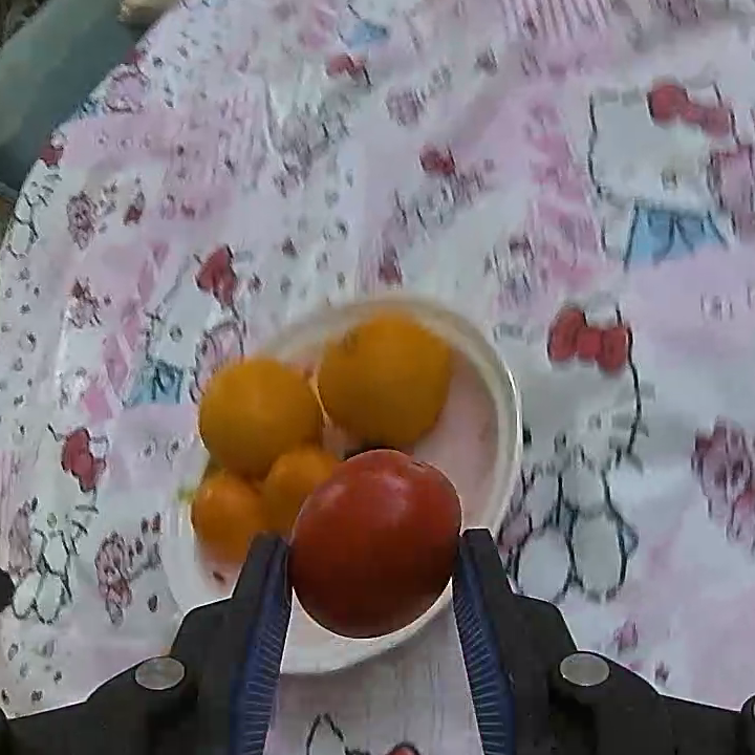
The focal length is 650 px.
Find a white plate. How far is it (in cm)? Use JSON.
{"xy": [481, 464], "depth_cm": 27.9}
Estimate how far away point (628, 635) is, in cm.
20.5
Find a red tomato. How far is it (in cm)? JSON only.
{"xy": [376, 534], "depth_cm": 11.4}
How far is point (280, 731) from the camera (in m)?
0.26
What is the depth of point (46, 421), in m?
0.43
